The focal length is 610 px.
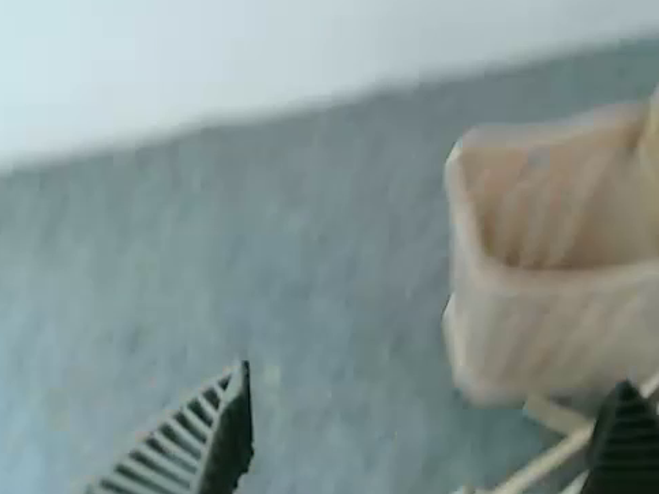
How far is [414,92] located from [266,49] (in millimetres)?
121

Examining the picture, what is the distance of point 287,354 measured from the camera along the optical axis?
15.48 inches

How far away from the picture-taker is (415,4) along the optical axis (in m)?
0.475

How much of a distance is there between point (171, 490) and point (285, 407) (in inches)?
11.63

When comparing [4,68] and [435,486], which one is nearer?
[435,486]

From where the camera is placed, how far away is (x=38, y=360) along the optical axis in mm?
414

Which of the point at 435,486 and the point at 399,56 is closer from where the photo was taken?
the point at 435,486

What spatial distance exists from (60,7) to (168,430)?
43.1 cm

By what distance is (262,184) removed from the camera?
1.501 feet

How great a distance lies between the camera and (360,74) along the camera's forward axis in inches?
20.38

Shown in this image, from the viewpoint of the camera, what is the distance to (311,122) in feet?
1.568

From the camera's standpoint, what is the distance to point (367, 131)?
46.6 cm

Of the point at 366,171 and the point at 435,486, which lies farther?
the point at 366,171

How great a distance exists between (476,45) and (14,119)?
39.6cm

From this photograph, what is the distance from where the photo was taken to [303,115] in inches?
18.98

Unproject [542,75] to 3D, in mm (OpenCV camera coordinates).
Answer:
(157, -126, 472)

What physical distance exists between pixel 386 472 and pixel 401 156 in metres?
0.221

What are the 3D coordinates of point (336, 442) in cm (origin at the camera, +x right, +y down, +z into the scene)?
(0.4, 11.6, 36.0)

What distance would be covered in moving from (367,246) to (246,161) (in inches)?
4.75

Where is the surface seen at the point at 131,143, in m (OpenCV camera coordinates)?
(-0.160, -0.083, 0.498)

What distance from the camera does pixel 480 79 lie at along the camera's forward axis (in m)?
0.476
